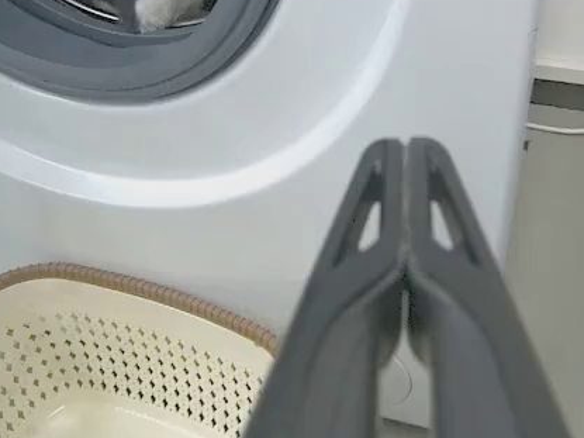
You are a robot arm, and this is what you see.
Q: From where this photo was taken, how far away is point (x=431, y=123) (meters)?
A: About 0.375m.
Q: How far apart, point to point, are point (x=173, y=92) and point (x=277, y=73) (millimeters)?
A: 81mm
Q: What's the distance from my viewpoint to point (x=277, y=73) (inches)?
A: Point (x=277, y=73) sits about 16.5in away.
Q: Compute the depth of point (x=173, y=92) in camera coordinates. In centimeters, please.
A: About 46.1cm.
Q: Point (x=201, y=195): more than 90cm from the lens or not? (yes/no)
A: no
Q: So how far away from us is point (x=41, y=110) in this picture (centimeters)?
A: 52.3cm or so.
